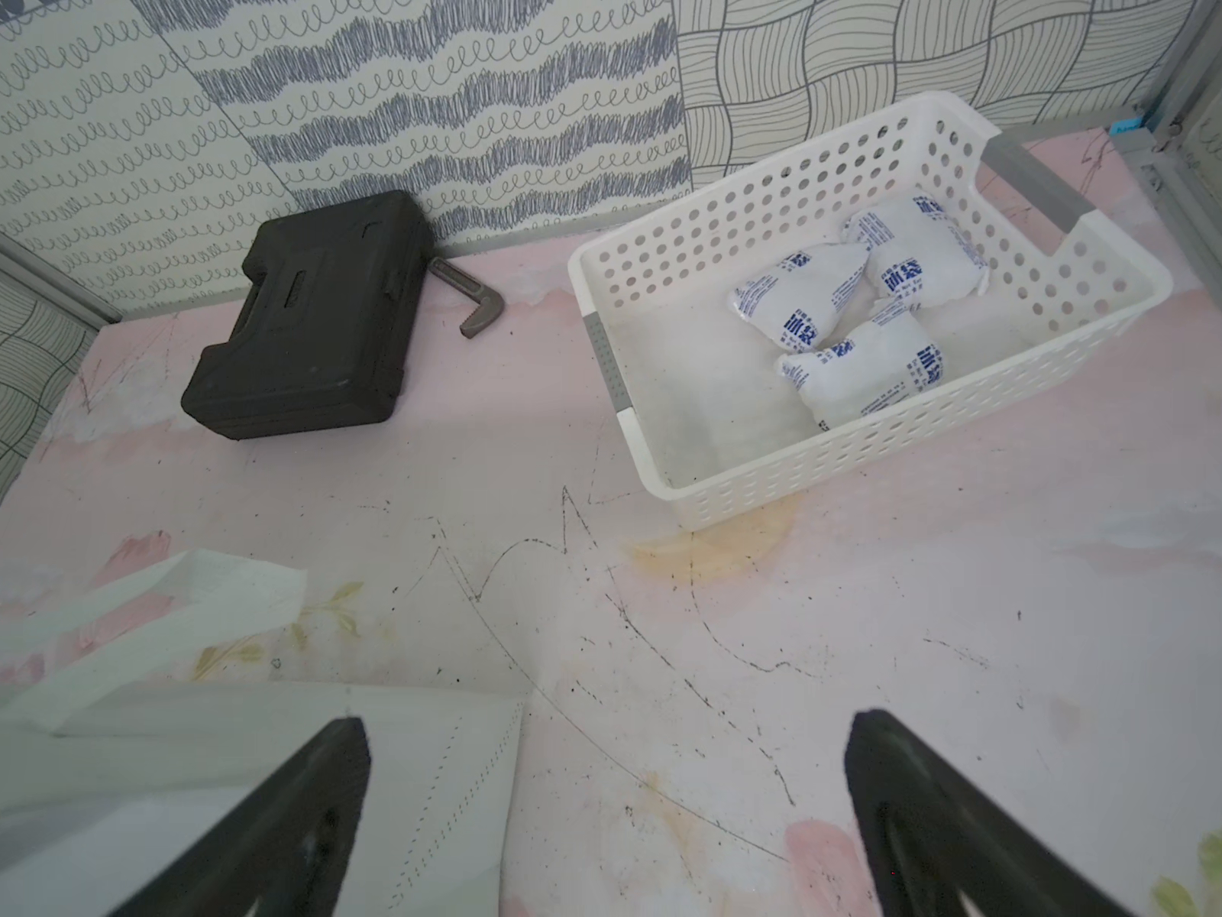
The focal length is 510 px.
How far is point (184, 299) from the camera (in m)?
0.677
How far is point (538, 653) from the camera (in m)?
0.349
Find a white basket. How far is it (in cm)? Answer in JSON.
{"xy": [728, 444], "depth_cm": 37.9}
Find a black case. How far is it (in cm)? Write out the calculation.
Pixel: (306, 367)
Edges: (273, 434), (381, 194)
Span in the image = sqrt((381 - 273)^2 + (434 - 194)^2) = 263 px
True span: about 24.7 cm
Depth = focal length * true span / span in the image = 510 * 24.7 / 263 = 47.9 cm
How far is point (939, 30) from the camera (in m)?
0.404
